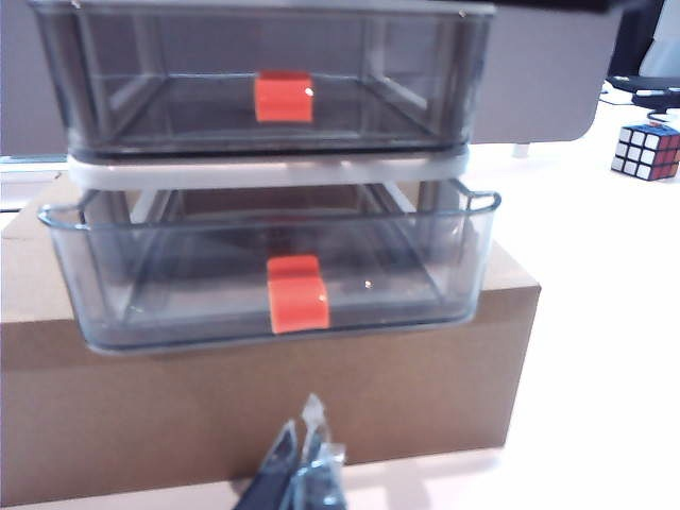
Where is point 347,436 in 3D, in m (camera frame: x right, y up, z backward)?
(-0.001, -0.083, -0.223)

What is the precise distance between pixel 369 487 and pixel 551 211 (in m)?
0.41

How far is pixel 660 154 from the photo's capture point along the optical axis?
57.1 cm

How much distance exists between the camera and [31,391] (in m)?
0.19

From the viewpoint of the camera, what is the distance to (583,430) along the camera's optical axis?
0.816ft

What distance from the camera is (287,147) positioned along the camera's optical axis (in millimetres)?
157

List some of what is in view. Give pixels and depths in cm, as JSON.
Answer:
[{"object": "brown cardboard box", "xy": [256, 415], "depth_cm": 21.3}, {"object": "drawer", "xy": [267, 132], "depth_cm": 15.4}]

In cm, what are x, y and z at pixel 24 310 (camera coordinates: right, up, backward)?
(-11.9, -2.0, -17.8)

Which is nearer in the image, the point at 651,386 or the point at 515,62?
the point at 651,386

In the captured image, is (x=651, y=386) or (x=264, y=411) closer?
(x=264, y=411)

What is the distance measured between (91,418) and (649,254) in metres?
0.46

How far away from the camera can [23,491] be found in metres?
0.20

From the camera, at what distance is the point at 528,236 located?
47.2 cm

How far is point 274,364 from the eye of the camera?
0.663ft

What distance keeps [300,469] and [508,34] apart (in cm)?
54.3

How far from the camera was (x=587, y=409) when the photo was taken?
263 mm

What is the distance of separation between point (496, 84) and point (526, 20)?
0.244 feet

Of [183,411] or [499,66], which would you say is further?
[499,66]
